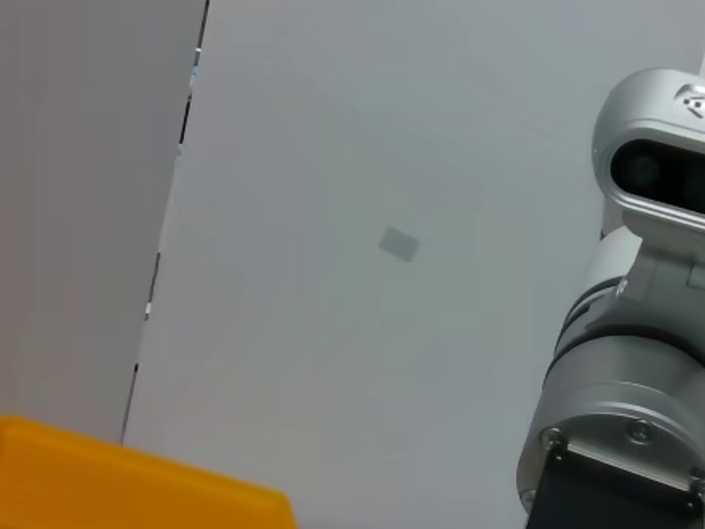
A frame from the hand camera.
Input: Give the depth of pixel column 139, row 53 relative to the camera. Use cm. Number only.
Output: 73.0
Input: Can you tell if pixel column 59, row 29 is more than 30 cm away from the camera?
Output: yes
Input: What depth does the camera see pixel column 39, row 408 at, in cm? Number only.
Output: 70.0
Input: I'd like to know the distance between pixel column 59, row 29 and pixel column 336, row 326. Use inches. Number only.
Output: 12.5
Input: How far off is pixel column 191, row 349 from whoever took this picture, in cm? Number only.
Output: 82.2
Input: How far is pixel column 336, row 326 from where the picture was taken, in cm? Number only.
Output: 80.6
